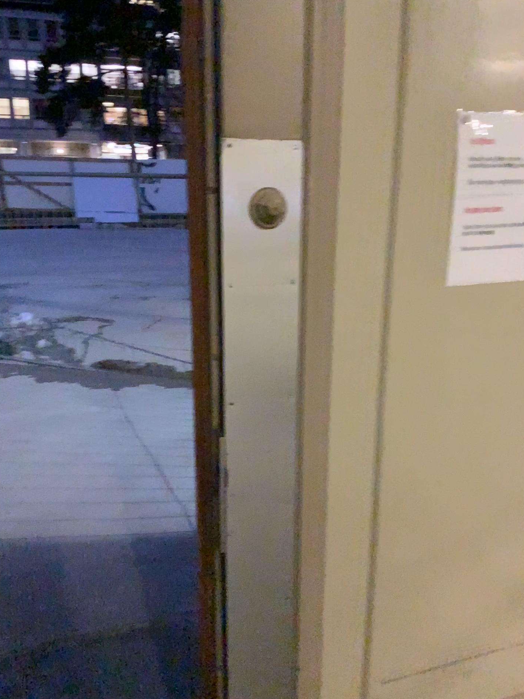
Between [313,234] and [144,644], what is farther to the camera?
[144,644]

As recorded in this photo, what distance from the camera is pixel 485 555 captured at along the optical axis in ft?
4.11

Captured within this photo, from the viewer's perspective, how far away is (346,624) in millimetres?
1178

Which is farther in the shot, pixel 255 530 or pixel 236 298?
pixel 255 530

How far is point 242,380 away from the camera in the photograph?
97 cm

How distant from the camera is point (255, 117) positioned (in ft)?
2.83

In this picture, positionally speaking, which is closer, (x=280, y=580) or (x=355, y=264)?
(x=355, y=264)

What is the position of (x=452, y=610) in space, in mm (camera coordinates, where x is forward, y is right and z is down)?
(1263, 407, 558)

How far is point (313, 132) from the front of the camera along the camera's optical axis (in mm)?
904

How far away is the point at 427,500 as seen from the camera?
46.0 inches

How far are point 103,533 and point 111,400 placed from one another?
1981 mm

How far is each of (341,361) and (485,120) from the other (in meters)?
0.48

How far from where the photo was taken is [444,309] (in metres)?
1.08

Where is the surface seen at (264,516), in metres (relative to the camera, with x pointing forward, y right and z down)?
(1.05, 0.00, 0.30)

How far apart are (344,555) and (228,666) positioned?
30 cm

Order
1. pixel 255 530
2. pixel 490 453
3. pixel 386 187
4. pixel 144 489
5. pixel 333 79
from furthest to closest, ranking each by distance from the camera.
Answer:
pixel 144 489
pixel 490 453
pixel 255 530
pixel 386 187
pixel 333 79

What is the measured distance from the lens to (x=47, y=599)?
2.24 m

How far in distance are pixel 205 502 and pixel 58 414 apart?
357cm

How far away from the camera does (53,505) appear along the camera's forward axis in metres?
2.97

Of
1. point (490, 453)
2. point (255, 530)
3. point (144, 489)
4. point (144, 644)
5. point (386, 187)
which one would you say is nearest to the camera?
point (386, 187)

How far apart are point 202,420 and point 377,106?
0.59 metres

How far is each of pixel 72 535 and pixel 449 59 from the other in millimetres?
2473

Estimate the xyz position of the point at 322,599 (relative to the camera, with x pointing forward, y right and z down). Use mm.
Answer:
(1136, 116, 481)
